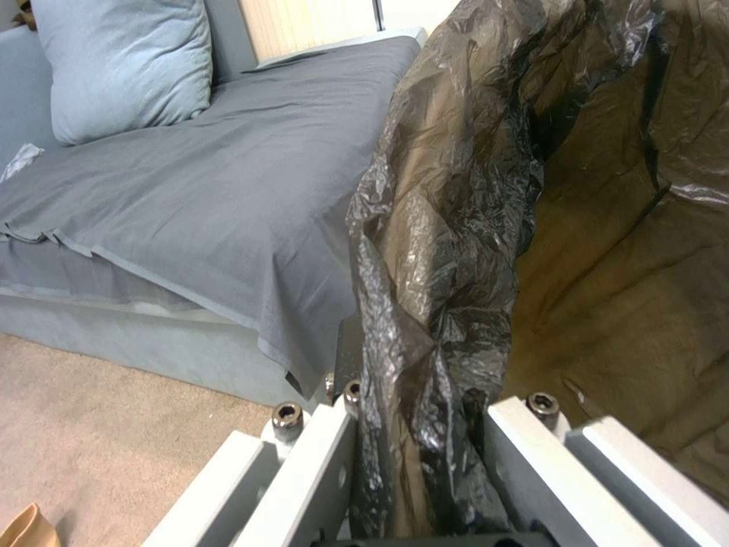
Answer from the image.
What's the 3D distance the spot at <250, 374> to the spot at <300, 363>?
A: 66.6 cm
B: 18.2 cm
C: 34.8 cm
B
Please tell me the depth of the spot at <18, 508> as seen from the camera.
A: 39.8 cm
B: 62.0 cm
B
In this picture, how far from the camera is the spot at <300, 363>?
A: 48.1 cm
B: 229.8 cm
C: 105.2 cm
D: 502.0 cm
A
